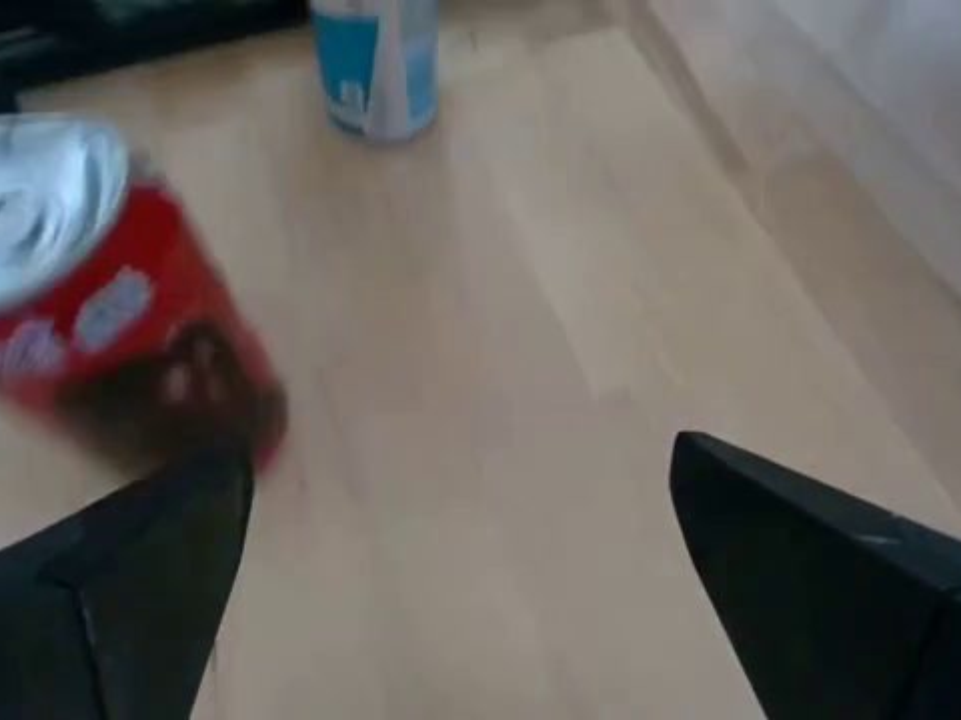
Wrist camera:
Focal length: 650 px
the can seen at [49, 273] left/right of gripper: left
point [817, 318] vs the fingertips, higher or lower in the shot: higher
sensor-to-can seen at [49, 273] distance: 5.0 inches
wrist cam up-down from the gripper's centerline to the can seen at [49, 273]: 1.1 inches up
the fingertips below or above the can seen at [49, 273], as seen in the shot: below
